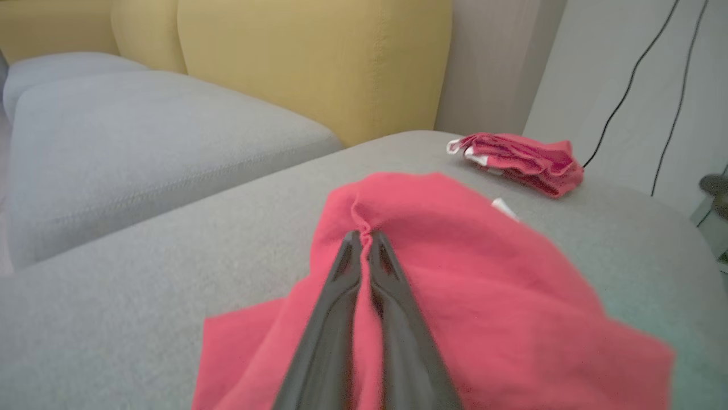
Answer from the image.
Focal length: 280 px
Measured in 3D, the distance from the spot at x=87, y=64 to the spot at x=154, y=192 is 149.3 cm.
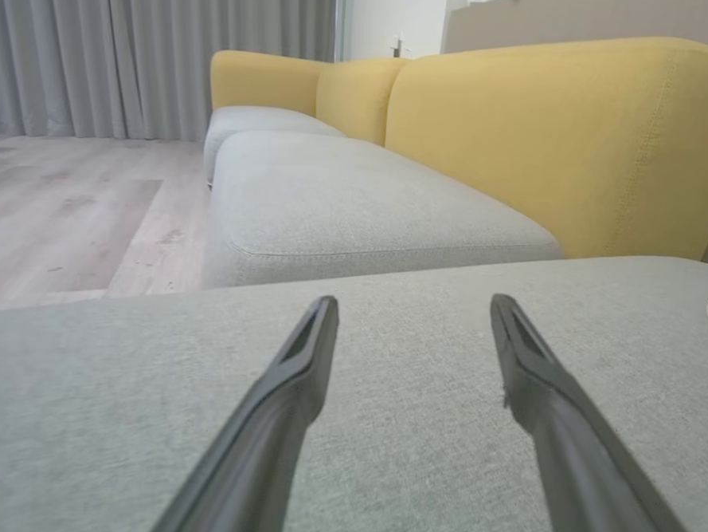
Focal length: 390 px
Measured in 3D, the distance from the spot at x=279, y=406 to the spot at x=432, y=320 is 20.2 cm.
